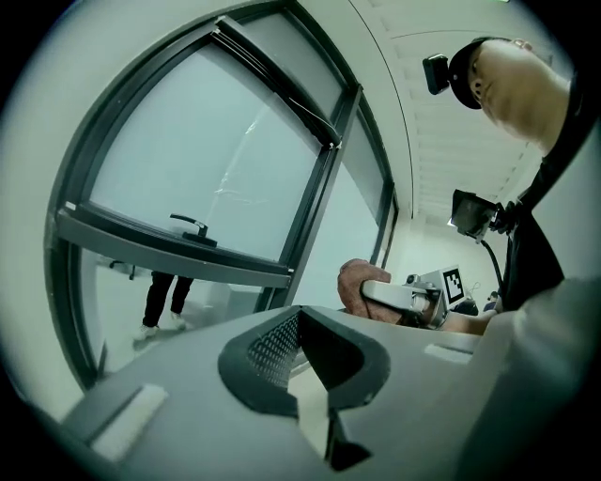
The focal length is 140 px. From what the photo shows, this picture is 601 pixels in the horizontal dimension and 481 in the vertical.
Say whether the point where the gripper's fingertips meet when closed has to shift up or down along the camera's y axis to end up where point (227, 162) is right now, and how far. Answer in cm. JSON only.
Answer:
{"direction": "up", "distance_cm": 34.1}

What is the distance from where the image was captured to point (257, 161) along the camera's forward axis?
0.540 metres

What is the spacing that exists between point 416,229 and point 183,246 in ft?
13.245

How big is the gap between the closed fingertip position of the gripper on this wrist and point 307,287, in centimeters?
91.1

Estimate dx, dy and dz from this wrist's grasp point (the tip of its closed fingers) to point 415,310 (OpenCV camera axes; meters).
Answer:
(0.161, 0.051, 0.053)

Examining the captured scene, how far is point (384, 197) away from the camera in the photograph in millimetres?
2063

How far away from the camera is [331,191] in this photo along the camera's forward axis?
0.788 m

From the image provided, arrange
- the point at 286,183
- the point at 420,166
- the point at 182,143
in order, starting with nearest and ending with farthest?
the point at 182,143 < the point at 286,183 < the point at 420,166

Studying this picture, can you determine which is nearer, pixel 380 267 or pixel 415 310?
pixel 415 310

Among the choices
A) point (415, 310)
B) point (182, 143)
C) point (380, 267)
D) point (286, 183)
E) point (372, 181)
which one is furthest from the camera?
point (380, 267)

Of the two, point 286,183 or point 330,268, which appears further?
point 330,268

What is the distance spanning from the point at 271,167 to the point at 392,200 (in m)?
2.569

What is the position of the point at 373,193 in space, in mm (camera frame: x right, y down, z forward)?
(917, -595, 1639)

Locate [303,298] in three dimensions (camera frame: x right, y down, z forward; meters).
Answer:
(0.019, 0.418, 0.967)

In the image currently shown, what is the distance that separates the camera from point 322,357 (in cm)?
7.8

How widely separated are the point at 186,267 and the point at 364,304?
490 mm

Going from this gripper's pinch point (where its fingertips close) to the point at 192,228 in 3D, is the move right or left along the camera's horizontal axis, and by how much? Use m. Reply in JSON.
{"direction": "left", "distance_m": 0.384}

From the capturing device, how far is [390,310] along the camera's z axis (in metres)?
0.178

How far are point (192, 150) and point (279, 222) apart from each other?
47.0cm

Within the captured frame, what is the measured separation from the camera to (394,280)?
2707 mm

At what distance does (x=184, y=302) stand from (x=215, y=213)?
41.2 centimetres

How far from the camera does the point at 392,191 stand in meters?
2.090

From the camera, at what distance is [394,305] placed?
172 mm

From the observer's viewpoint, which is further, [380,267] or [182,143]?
[380,267]

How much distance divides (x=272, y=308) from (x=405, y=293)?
0.720 meters

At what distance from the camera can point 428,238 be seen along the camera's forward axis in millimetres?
2763

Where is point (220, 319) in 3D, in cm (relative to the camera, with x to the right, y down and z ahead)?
(-41.8, 41.5, 61.7)
